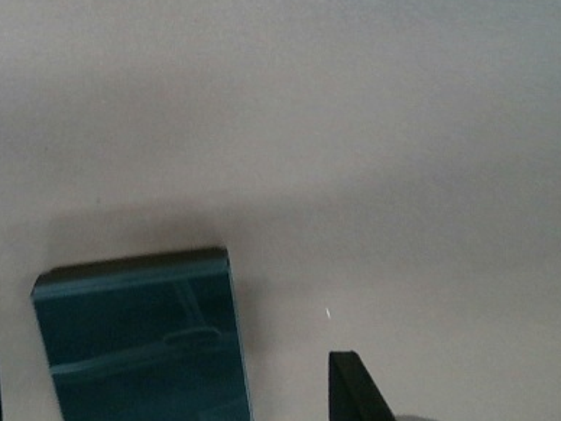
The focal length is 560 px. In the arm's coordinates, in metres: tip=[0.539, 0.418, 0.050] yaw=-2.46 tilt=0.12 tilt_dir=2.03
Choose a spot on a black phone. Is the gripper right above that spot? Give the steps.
Black phone: pixel (143, 360)
Spot straight below the gripper: (171, 309)
Error right in the image ≈ -0.010 m
Error up in the image ≈ -0.020 m
Image right, in the arm's axes = (cos(yaw), sin(yaw)) = (cos(-2.46), sin(-2.46)) = (-0.777, -0.630)
Image up, in the arm's axes = (-sin(yaw), cos(yaw)) = (0.630, -0.777)
Move = error right × image right + error up × image up = -0.010 × (-0.777, -0.630) + (-0.020) × (0.630, -0.777) = (-0.005, 0.022) m
Target = tip + move = (0.539, 0.418) + (-0.005, 0.022) = (0.534, 0.440) m
Distance to move = √((-0.005)² + 0.022²) = 0.023 m
Lined up (within 0.02 m)? 0.023 ≥ 0.02, so no
